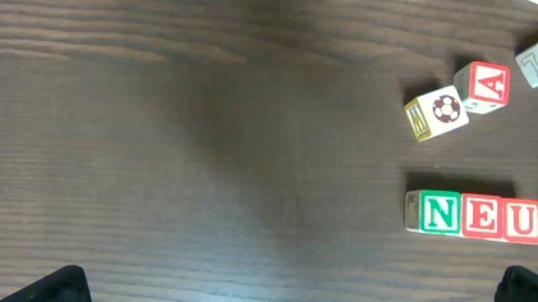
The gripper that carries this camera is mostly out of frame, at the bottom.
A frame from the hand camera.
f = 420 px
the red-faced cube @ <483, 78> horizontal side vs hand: right
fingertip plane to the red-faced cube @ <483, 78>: 22.5 centimeters
